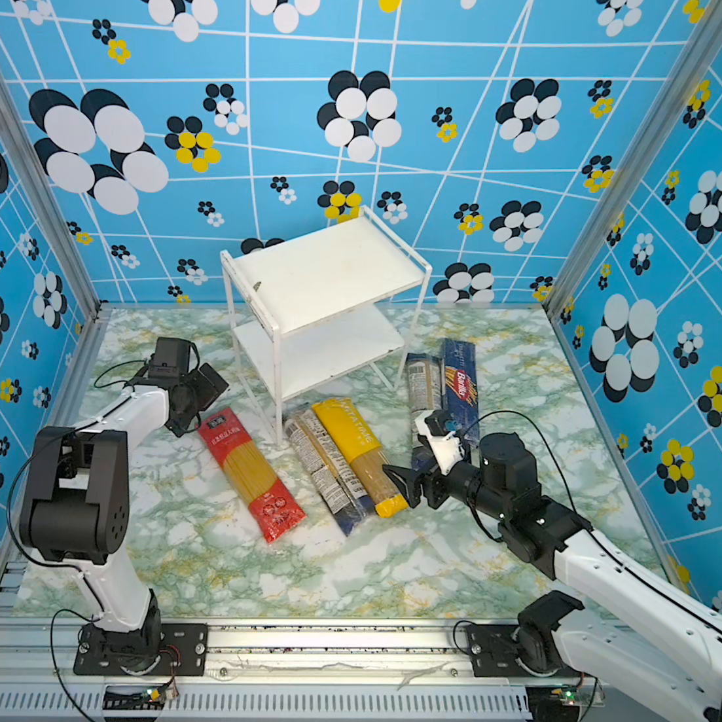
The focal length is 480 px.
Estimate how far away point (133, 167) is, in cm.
98.2
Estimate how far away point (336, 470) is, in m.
0.908
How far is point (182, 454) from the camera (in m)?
0.971
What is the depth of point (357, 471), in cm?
92.1
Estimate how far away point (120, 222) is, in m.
1.082
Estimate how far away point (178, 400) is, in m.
0.731
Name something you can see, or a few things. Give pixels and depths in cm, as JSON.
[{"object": "clear blue spaghetti bag", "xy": [312, 445], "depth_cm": 94.2}, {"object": "clear dark spaghetti bag", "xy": [425, 372], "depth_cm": 105.5}, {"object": "white metal two-tier shelf", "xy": [311, 307], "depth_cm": 76.6}, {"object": "dark blue spaghetti box", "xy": [454, 353], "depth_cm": 108.3}]
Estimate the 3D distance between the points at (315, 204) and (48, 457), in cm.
76.7
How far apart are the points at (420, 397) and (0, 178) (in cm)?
92.4
